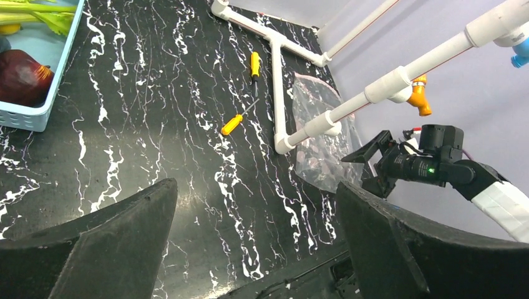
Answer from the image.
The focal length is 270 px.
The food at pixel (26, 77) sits 38.8 cm from the gripper's fingertips.
